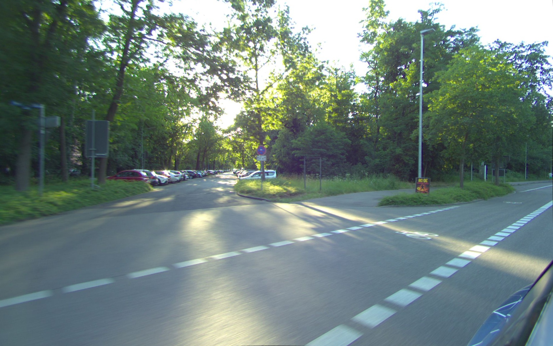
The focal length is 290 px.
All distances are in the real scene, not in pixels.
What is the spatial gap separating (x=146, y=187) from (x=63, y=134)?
29.8ft

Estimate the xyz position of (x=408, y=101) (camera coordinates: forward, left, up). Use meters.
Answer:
(26.77, -12.70, 6.16)

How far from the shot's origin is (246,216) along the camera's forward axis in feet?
31.6

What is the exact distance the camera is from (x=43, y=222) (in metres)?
8.71

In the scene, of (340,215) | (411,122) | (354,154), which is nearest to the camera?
(340,215)

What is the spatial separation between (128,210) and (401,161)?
26469 millimetres

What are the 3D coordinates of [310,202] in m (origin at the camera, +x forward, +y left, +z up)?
(14.69, -1.96, -1.61)

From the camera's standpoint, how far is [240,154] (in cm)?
7237

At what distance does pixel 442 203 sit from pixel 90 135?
62.3ft

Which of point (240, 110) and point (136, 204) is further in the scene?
point (240, 110)

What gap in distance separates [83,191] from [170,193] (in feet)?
19.2

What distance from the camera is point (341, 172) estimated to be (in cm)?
2905

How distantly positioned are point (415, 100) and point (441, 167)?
44.3 feet

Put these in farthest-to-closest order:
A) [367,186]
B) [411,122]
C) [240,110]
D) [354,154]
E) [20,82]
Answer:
[354,154] → [411,122] → [240,110] → [367,186] → [20,82]

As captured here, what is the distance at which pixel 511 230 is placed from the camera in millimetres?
7363

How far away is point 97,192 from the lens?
602 inches

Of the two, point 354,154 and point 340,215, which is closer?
point 340,215

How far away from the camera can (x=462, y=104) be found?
16.2 m

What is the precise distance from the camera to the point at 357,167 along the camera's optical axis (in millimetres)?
33129

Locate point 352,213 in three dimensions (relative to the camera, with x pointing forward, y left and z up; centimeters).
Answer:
(1068, -298, -157)

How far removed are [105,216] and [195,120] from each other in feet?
184

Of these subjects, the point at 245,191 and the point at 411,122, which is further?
the point at 411,122

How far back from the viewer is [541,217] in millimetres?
9485
